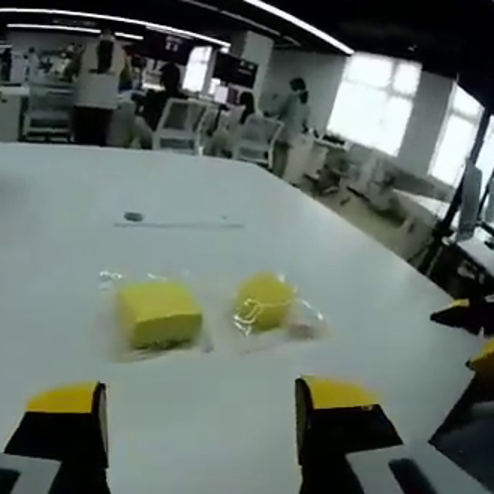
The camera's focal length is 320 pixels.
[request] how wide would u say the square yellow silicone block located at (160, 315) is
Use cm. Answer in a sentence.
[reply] The real-world width of the square yellow silicone block located at (160, 315) is close to 9cm.
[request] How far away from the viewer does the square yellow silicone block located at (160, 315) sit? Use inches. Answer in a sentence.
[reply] The estimated depth of the square yellow silicone block located at (160, 315) from the camera is 13in.
